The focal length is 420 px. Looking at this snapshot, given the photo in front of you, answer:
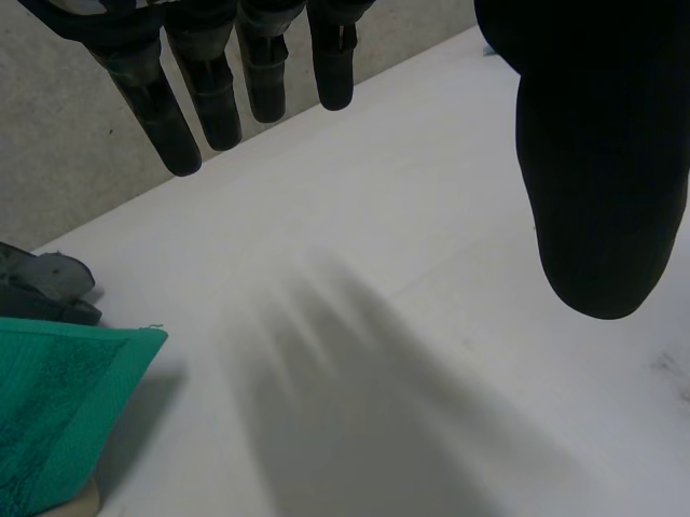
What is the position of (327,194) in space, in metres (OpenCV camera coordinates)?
(-0.018, -0.063, 0.394)

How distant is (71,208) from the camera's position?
25.13 inches

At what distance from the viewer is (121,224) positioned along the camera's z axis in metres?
0.569

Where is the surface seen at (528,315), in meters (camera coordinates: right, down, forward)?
(0.088, 0.026, 0.203)

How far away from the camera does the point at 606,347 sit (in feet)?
0.583

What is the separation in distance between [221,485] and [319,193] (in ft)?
0.899

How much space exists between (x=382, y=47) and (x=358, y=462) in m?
0.746

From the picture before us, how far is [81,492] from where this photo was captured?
191 mm

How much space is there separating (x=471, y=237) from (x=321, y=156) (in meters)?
0.268

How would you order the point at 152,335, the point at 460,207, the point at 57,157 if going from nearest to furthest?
1. the point at 152,335
2. the point at 460,207
3. the point at 57,157

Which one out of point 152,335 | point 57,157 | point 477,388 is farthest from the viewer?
point 57,157

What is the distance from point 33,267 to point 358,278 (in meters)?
0.288

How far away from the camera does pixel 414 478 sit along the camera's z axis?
160 mm

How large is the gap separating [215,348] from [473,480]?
173mm

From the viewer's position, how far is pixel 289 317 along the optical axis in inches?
10.41

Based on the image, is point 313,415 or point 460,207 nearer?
point 313,415

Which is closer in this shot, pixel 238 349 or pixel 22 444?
pixel 22 444

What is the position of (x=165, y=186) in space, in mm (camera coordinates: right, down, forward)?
(-279, -116, 651)

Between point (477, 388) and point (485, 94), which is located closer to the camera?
point (477, 388)

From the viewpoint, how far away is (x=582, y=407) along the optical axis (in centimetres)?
16.1

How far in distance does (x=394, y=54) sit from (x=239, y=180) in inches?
16.76

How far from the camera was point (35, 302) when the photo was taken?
239 mm

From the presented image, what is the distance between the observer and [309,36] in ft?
2.268
